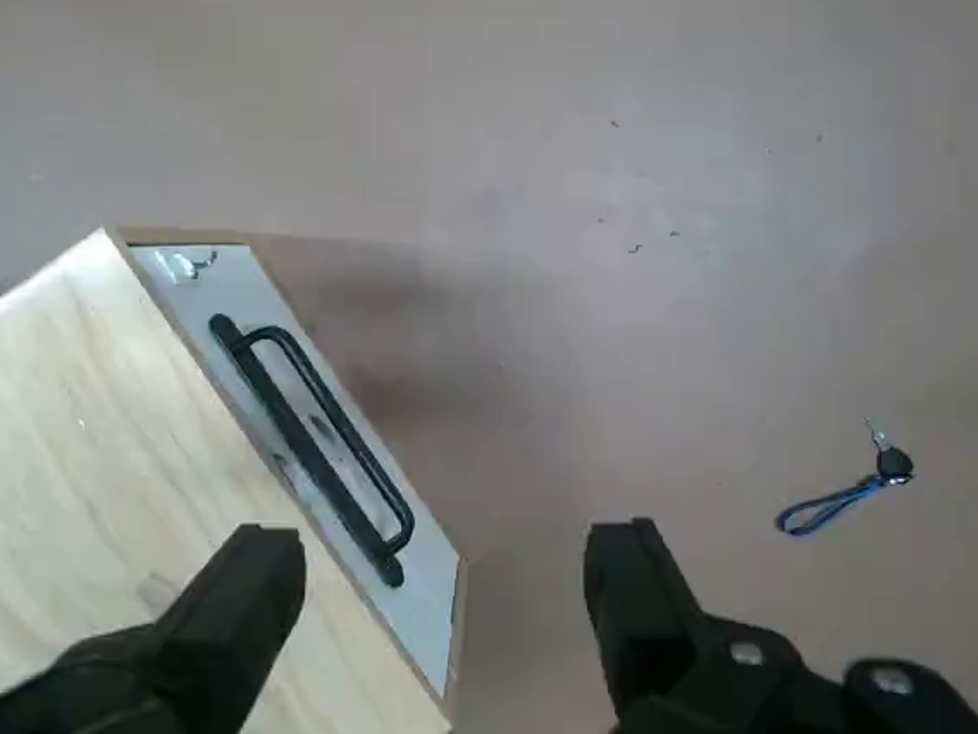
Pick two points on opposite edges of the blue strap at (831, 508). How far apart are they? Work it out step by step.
True size ≈ 9.4 cm
Endpoints: (778, 528), (880, 490)
Size in pixels = √((880 − 778)² + (528 − 490)²) = 109 px
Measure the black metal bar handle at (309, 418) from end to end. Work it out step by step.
True size ≈ 16.5 cm
Endpoints: (250, 331), (398, 548)
Size in pixels = √((398 − 250)² + (548 − 331)²) = 263 px
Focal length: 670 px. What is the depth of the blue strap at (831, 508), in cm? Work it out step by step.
Distance from the camera = focal length × true size ÷ size in pixels = 670 × 9.4 ÷ 109 = 57.8 cm
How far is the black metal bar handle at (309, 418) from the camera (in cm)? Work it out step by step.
Distance from the camera = focal length × true size ÷ size in pixels = 670 × 16.5 ÷ 263 = 42.0 cm
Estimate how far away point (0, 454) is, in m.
0.363
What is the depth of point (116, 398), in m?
0.359
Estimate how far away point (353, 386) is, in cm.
57.0
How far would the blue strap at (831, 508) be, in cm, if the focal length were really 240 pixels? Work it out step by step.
Distance from the camera = focal length × true size ÷ size in pixels = 240 × 9.4 ÷ 109 = 20.7 cm
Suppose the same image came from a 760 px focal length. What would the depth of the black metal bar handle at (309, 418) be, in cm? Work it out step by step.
Distance from the camera = focal length × true size ÷ size in pixels = 760 × 16.5 ÷ 263 = 47.7 cm
